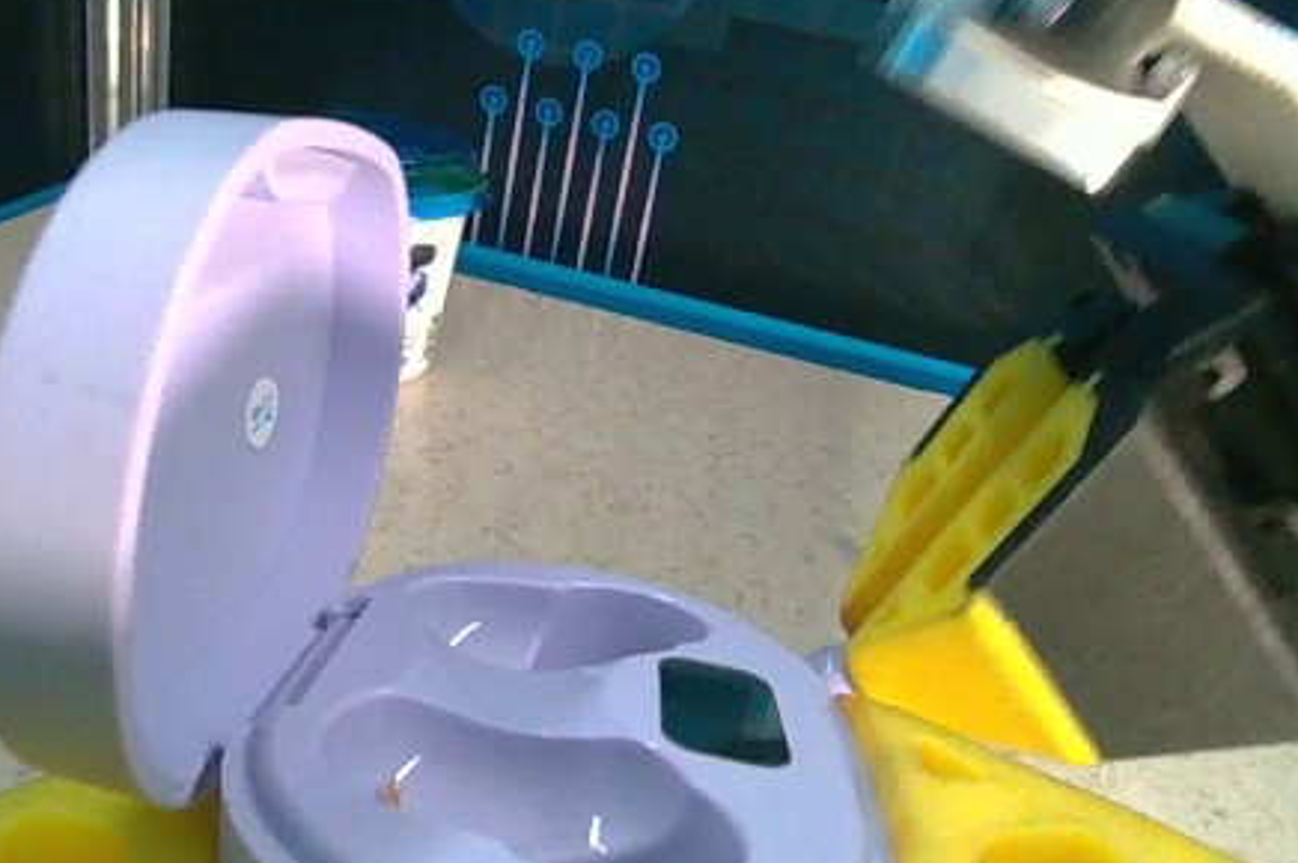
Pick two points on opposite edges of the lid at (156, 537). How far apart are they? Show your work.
Actual size: about 3.6 cm
Endpoints: (95, 782), (261, 118)
Apparent size = sqrt((261 - 95)^2 + (782 - 118)^2) = 684 px
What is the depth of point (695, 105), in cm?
70.1
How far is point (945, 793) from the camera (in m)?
0.071
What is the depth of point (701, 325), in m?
0.728
